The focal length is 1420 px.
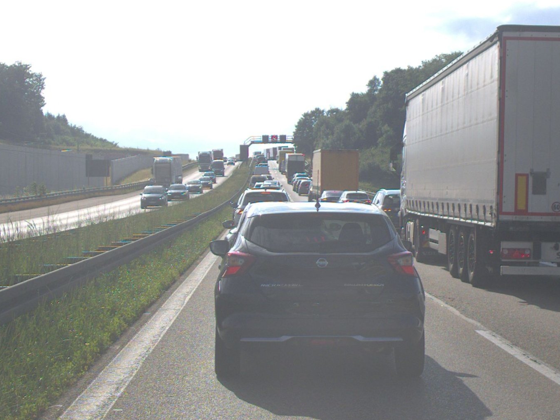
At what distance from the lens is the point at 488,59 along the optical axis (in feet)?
76.0

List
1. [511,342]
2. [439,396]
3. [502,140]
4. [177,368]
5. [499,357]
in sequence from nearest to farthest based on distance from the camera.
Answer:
[439,396] → [177,368] → [499,357] → [511,342] → [502,140]

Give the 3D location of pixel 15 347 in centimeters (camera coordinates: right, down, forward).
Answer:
(-204, 105, 1092)

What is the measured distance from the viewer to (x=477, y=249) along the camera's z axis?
25.2m

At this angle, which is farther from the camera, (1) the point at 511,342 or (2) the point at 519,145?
(2) the point at 519,145

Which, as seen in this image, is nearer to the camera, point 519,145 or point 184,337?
point 184,337

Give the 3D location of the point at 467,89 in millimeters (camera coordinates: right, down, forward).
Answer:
(3411, -2177, 25710)

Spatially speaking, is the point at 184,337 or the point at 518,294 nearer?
the point at 184,337

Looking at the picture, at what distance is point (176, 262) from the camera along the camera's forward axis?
1006 inches

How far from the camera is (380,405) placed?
10.5m

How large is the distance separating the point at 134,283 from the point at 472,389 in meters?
8.28

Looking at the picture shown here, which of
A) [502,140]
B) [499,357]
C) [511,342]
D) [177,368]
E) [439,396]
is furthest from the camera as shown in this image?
[502,140]

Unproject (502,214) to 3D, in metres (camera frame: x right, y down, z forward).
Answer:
(3.31, 0.07, 21.05)

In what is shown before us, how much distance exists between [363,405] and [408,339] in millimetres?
1131

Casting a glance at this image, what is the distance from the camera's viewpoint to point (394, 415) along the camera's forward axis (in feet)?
32.7

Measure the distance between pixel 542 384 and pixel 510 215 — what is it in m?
9.17

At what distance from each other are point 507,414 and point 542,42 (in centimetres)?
1156

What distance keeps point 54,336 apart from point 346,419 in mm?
2866

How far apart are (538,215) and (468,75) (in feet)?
18.6

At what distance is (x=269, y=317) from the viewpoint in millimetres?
11182

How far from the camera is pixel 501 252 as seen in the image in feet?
68.5

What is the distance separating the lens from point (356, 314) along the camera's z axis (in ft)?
36.3

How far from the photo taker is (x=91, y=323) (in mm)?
14038
